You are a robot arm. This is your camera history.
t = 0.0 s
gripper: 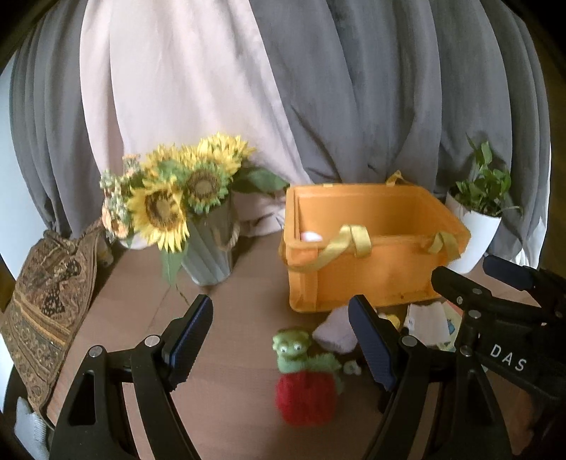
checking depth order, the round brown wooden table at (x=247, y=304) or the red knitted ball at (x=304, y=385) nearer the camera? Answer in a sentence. The red knitted ball is closer to the camera.
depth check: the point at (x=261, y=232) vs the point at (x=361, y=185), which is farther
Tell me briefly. the point at (x=261, y=232)
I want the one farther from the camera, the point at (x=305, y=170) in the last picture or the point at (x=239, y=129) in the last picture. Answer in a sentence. The point at (x=305, y=170) in the last picture is the more distant one.
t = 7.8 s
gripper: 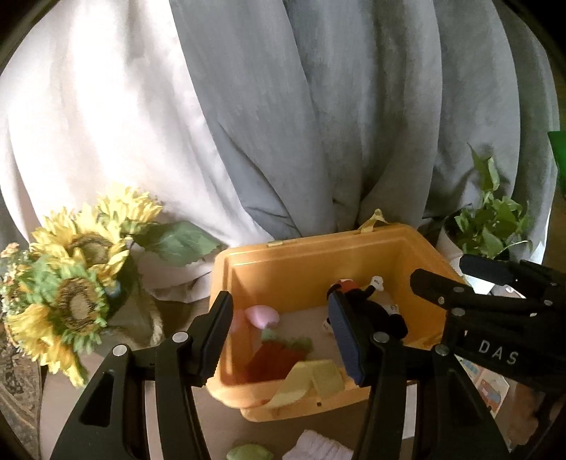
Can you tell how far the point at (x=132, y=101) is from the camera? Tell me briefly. 6 inches.
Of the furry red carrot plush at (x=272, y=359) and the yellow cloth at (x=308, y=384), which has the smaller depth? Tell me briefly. The yellow cloth, by the look of it.
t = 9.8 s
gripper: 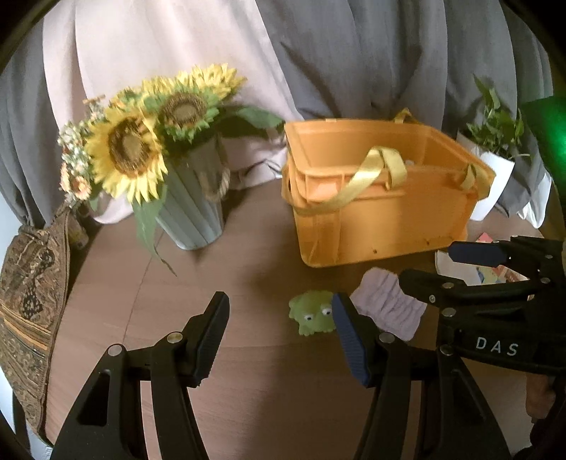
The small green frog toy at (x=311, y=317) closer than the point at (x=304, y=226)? yes
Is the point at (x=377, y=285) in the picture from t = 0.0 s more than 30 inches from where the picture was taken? no
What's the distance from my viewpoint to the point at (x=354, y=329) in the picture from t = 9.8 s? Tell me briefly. 3 inches from the camera.
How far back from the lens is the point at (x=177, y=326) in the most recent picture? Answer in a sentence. I'd estimate 9 inches.
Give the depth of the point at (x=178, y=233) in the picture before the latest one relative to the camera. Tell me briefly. 11 inches from the camera.
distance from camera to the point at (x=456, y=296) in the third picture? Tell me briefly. 3 inches or so.
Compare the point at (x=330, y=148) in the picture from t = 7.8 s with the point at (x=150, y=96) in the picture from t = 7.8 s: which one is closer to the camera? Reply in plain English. Closer: the point at (x=150, y=96) in the picture from t = 7.8 s
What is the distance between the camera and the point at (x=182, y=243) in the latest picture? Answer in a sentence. It's 13 inches away.
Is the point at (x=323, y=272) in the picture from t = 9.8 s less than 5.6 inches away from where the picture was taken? no
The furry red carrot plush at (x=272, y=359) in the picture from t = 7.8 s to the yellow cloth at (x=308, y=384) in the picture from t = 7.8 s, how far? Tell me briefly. Roughly 4 inches.
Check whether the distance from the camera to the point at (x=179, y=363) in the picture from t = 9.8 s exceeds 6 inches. no
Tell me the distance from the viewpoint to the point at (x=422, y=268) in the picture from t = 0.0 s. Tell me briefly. About 11 inches.
